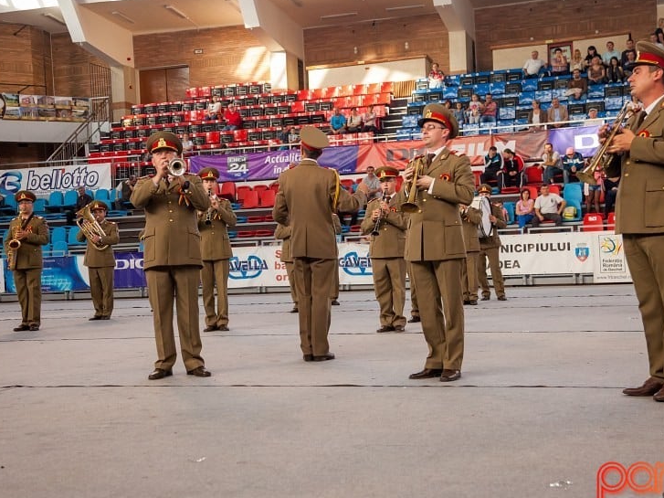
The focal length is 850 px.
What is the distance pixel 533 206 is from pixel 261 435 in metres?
16.5

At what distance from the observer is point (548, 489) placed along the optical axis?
140 inches

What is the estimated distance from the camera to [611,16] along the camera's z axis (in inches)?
1262

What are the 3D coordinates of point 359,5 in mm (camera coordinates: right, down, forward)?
(1041, -9287, 32434)

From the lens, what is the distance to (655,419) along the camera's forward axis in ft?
15.6

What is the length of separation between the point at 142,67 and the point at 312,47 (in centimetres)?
757

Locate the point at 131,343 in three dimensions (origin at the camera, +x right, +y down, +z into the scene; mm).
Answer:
(-2375, 1112, 10028)

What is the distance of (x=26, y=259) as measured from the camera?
13.4 meters

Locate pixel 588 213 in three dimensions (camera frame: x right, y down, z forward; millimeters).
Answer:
(6204, -863, 20789)

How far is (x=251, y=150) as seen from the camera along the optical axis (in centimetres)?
2701

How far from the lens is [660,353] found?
18.1 ft

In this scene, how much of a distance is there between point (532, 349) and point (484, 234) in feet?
24.1

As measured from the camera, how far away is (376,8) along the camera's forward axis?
33.0 m

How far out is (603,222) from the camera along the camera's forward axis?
19493 millimetres

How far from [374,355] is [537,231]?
11.9 meters

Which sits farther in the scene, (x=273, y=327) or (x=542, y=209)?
(x=542, y=209)

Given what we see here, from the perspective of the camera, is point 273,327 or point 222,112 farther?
point 222,112

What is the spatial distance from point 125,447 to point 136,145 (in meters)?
26.6

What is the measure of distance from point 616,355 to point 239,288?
14.2 m

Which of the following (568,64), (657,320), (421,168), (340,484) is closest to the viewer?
(340,484)

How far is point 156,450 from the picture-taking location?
4.52m

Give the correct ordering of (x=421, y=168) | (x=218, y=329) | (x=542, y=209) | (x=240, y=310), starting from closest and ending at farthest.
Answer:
(x=421, y=168)
(x=218, y=329)
(x=240, y=310)
(x=542, y=209)
